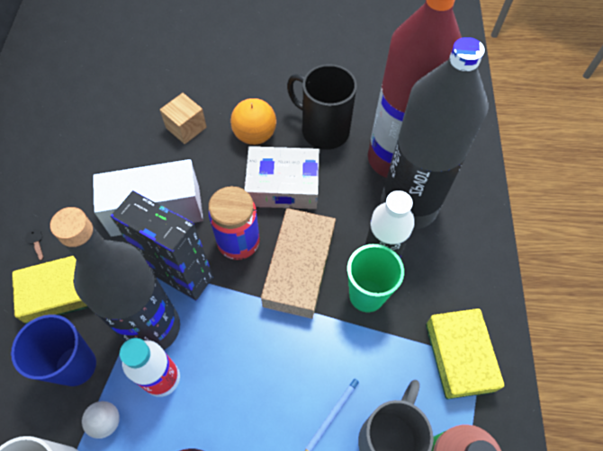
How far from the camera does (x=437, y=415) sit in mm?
671

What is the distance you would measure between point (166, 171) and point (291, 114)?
0.25m

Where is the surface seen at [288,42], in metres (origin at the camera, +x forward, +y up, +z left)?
(0.969, 0.331, 0.024)

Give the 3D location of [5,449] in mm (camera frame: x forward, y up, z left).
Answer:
(563, -240, 316)

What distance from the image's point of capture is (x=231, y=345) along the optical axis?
709mm

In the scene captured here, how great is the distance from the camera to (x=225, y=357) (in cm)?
70.2

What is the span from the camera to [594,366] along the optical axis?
1538 mm

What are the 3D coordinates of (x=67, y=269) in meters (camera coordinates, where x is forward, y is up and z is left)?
(0.723, -0.060, 0.320)

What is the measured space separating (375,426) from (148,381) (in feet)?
0.93

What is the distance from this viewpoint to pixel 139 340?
575 millimetres

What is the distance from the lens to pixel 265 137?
0.83 meters

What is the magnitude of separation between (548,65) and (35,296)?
6.640 ft

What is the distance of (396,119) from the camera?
716 millimetres

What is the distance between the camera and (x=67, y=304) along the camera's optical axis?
702 millimetres

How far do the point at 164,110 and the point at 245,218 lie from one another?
27.4 cm

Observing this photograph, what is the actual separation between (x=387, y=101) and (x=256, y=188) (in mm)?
221

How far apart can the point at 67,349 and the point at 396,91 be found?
1.780 ft

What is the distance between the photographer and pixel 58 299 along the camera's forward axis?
70.2 centimetres
